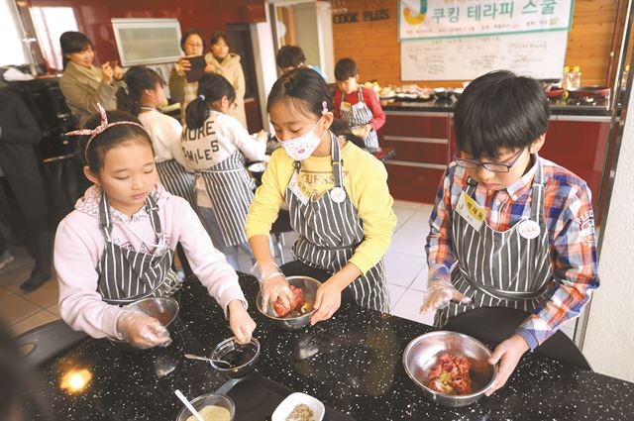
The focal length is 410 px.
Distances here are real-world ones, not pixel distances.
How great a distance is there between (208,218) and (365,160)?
6.25 feet

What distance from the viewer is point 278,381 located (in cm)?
109

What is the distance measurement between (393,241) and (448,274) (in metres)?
2.51

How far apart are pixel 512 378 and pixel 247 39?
277 inches

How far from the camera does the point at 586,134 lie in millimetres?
3605

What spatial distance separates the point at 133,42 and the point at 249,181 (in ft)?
11.5

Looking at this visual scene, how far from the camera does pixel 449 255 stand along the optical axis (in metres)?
1.40

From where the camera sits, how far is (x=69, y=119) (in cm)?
416

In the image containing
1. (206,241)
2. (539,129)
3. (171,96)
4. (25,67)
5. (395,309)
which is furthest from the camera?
(171,96)

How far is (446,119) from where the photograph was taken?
13.7 feet

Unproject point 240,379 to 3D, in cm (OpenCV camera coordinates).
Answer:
(-21, 46, 110)

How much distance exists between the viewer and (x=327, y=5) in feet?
23.0

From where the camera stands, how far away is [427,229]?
3998 millimetres

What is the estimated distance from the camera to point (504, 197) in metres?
1.19

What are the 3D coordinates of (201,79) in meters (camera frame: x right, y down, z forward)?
(-0.79, -0.89, 2.78)

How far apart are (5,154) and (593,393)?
4.23 meters

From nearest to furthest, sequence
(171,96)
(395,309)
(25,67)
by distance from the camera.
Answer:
1. (395,309)
2. (25,67)
3. (171,96)

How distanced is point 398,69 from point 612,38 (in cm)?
287

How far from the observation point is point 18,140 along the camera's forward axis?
3355mm

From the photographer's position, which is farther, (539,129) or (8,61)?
(8,61)

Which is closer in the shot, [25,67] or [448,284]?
[448,284]

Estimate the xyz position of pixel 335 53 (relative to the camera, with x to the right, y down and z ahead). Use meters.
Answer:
(0.33, -2.79, 7.26)
